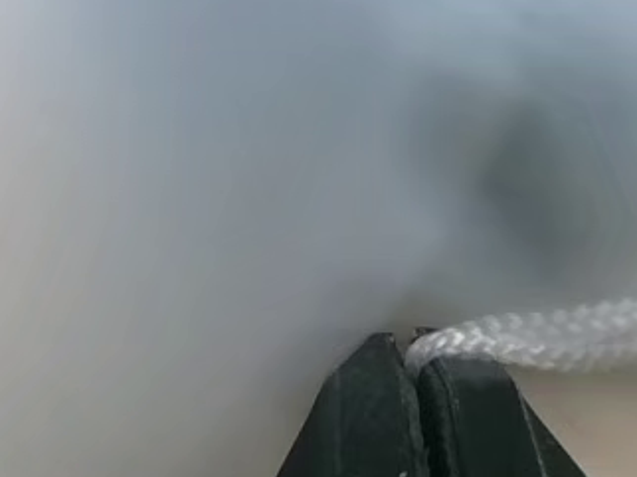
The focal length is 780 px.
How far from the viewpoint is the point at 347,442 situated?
0.069m

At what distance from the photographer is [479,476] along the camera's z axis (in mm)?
65

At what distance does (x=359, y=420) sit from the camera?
0.071 meters

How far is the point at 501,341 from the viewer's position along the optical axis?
3.56 inches

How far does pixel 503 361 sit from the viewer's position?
3.52 inches

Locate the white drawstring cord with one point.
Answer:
(632, 321)

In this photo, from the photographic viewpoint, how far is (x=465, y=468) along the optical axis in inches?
2.59

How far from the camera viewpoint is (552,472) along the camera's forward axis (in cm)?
6.6
